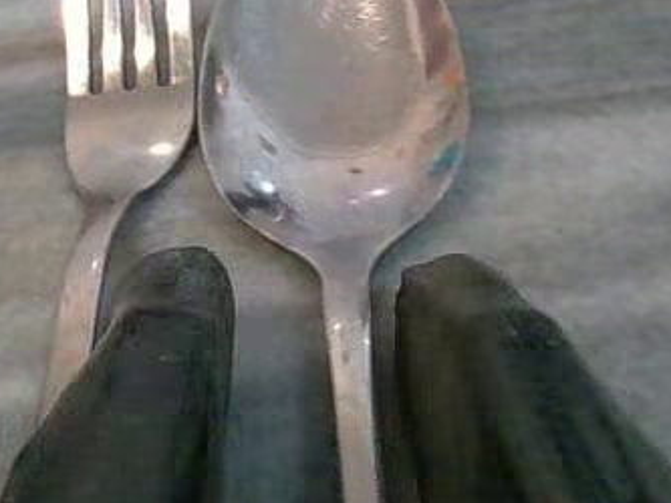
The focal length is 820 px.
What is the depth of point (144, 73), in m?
0.133
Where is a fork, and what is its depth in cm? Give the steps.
Position in the image: (125, 131)
Edge pixels: (64, 135), (187, 142)
Span in the image = √((187 - 64)² + (142 - 135)²) = 123 px
Actual span ≈ 1.9 cm
Depth = focal length · actual span / span in the image = 820 · 1.9 / 123 = 12.7 cm
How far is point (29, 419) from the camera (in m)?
0.097
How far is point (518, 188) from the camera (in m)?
0.107
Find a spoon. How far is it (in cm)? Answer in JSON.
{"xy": [331, 77], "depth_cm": 12.3}
